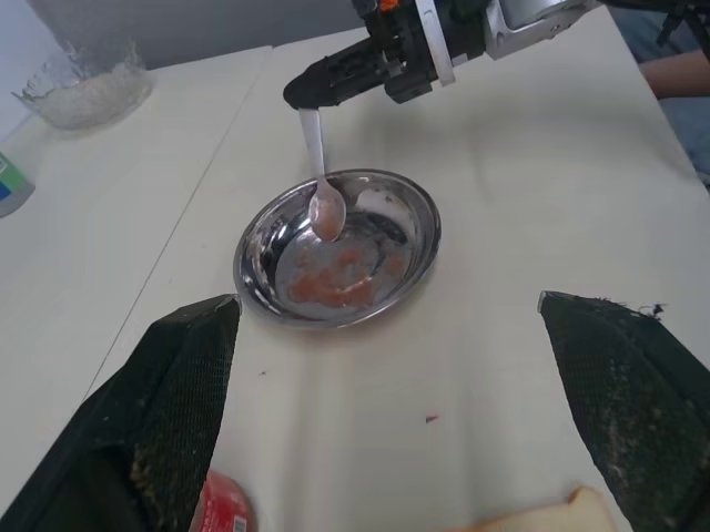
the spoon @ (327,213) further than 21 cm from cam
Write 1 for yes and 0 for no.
1
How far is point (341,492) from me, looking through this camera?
21.5 cm.
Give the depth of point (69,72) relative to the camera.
It's 64.6 cm away.
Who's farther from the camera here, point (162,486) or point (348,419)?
Point (348,419), by depth.
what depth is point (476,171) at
The camera is 33.6 cm from point (476,171).
